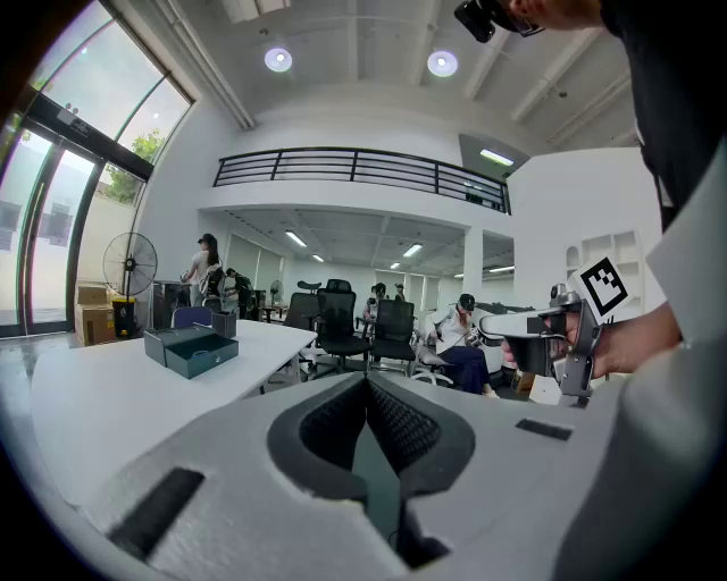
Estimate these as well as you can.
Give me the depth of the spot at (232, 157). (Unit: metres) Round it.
2.78m or so.
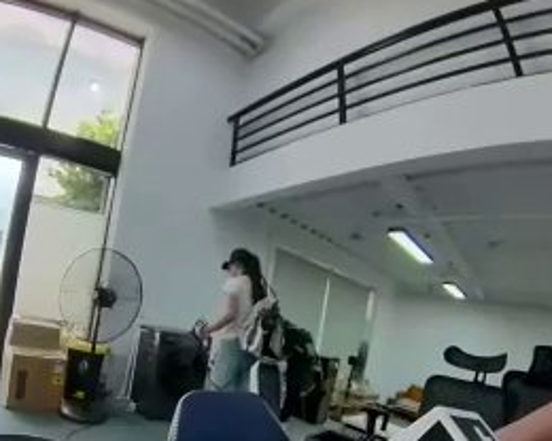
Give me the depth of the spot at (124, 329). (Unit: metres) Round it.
2.51m or so.
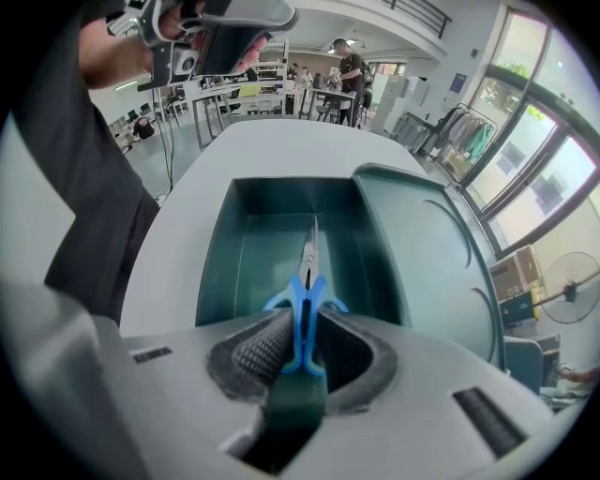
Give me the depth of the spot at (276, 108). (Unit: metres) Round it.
2.59m or so.
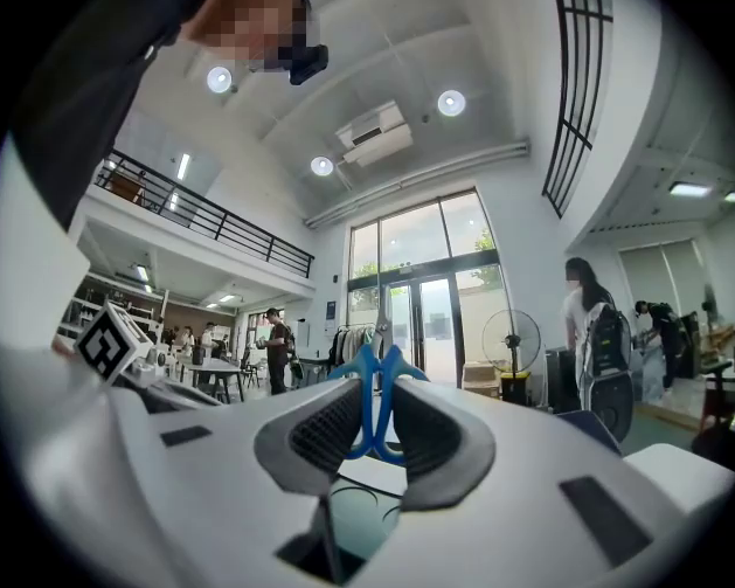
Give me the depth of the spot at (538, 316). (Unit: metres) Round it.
2.17m or so.
